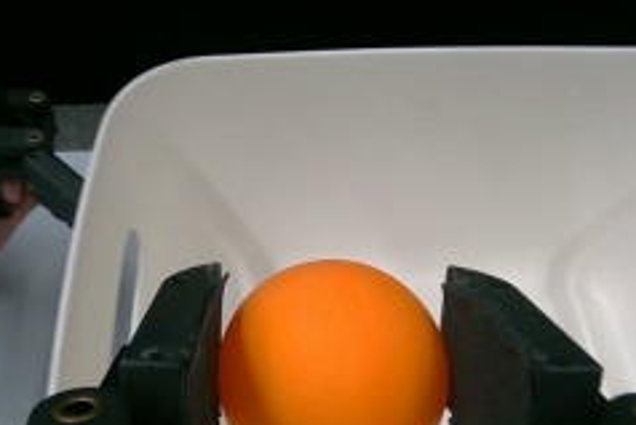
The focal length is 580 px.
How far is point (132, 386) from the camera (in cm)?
6.9
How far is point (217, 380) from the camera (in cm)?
8.9
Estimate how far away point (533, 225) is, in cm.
31.4
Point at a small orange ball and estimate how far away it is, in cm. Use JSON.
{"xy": [332, 348], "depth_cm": 7.5}
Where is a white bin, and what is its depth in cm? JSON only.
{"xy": [573, 169], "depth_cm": 27.8}
